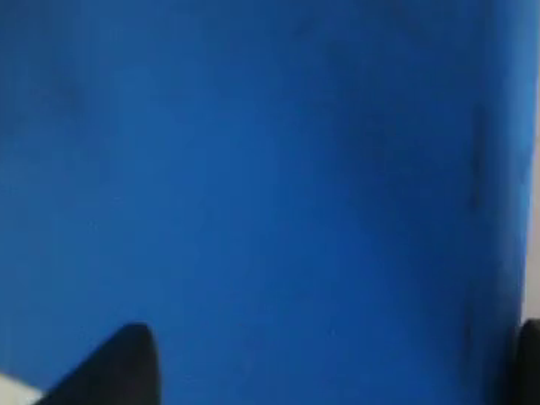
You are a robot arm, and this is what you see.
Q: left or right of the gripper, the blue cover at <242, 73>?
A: Left, I think.
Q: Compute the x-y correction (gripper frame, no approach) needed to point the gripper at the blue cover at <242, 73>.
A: Move the gripper 15 millimeters left and 44 millimeters up.
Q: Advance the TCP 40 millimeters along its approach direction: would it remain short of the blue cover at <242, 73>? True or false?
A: false
